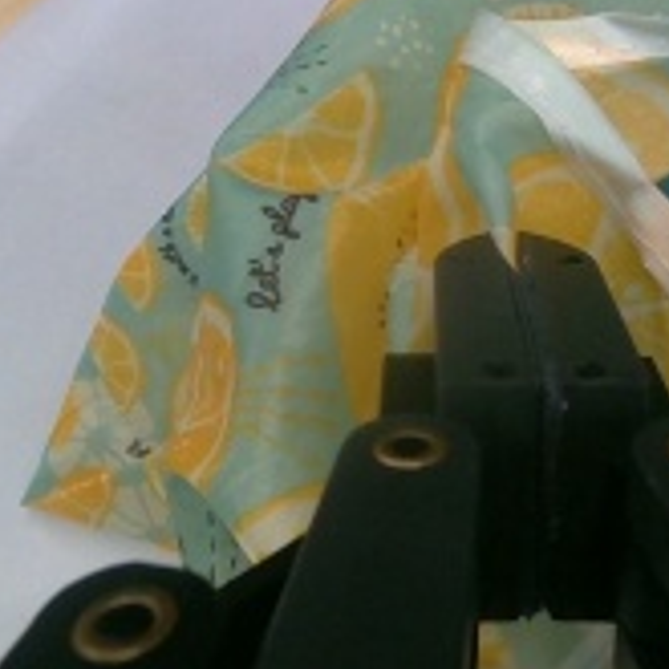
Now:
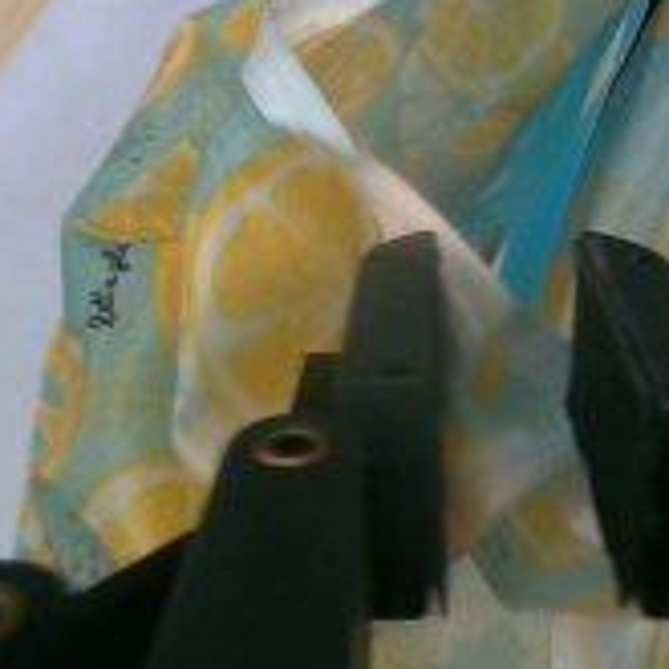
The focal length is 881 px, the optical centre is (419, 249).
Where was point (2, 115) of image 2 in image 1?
[95, 0]
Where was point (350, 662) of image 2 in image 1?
on the gripper
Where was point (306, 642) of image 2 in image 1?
on the gripper
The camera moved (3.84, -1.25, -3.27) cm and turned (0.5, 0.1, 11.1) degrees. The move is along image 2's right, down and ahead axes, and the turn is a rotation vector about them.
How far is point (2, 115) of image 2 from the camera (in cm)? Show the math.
In image 1: (95, 0)
Lens distortion: small
Without the rotation = (95, 0) rotated by (-0.5, -0.1, -11.1) degrees = (53, 75)
Parallax in x = 53 − 2 = 51 px
Pixels from centre = 53 − 419 = -366 px
Depth = (focal length × move right − pixels from centre × move ahead) / parallax = (881 × 3.84 − (-366) × (-3.27)) / 51 = (3383.04 − 1196.82) / 51 = 2186.22 / 51 = 42.9 cm
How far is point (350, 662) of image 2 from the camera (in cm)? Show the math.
In image 1: it moves with the camera, so can't triangulate
Estimated depth ≈ 5.1 cm
